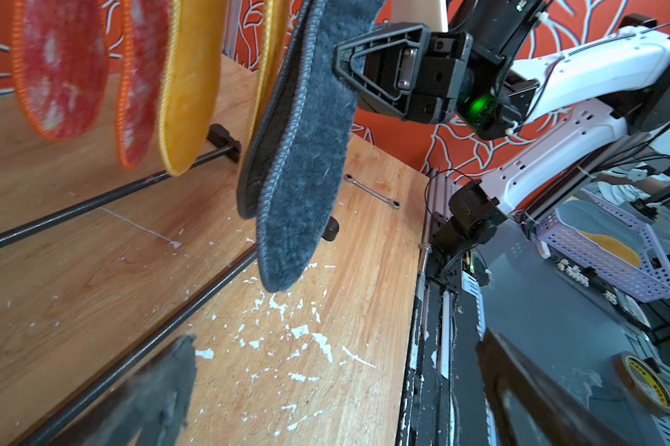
Prompt: Does the grey insoles at pixel x=304, y=146 sit on the left-hand side of the gripper in this picture? Return a boolean.
Response: True

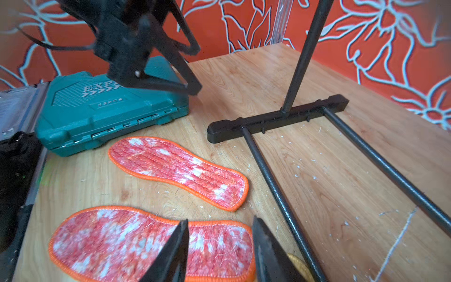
Prompt: Does the green case at pixel x=110, y=107 sit on the left-hand side of the gripper in this picture? Return a boolean.
Response: True

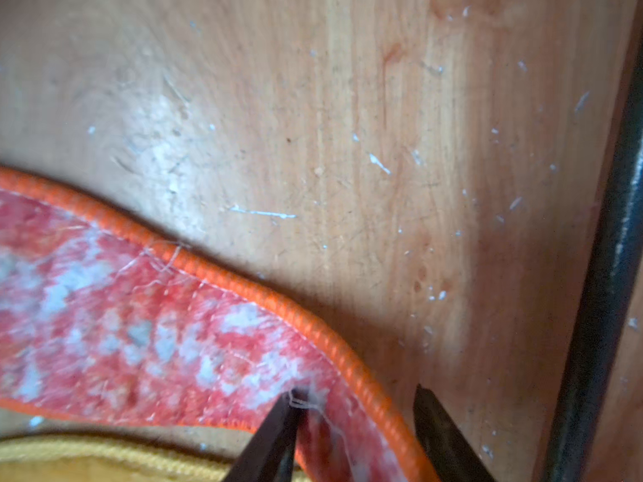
Prompt: Does the red insole at pixel x=135, y=313 sit on the left-hand side of the gripper in this picture? Return a boolean.
Response: True

